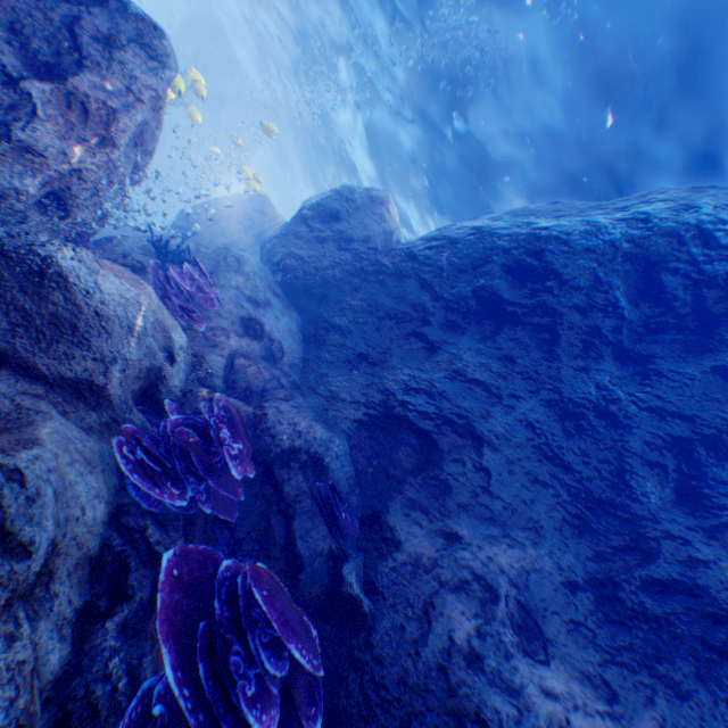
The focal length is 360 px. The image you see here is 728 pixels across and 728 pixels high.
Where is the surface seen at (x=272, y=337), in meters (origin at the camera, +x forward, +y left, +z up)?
(7.05, 1.77, 0.52)

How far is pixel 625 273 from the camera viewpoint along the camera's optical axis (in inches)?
230

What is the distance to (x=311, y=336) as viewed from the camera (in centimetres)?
774

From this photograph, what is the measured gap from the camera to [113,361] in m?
3.53

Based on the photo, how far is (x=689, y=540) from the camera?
4.20 m

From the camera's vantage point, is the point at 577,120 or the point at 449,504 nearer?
the point at 449,504

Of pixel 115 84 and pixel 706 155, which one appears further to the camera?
pixel 706 155

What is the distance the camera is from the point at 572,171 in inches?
368

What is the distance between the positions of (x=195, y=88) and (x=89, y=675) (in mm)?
15725

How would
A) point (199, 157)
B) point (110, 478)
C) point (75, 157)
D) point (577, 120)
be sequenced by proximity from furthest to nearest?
point (199, 157) → point (577, 120) → point (75, 157) → point (110, 478)

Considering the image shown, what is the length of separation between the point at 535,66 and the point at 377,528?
1075 centimetres

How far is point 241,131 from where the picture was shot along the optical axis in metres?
33.6

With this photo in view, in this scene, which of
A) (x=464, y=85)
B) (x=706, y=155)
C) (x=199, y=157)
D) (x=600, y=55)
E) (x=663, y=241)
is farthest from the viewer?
(x=199, y=157)

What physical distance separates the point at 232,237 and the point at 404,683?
41.1ft

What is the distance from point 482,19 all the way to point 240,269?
29.0 feet

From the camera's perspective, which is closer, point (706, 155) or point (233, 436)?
point (233, 436)

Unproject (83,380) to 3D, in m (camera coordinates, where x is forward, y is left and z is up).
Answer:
(3.37, 2.60, -0.15)

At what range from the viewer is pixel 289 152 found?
31875 millimetres

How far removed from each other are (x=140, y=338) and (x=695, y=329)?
24.4ft

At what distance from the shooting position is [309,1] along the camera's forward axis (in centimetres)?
1558

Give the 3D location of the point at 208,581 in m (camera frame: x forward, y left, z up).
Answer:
(3.17, 1.35, -1.90)

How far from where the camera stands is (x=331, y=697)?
137 inches

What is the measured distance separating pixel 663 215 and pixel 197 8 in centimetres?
4180
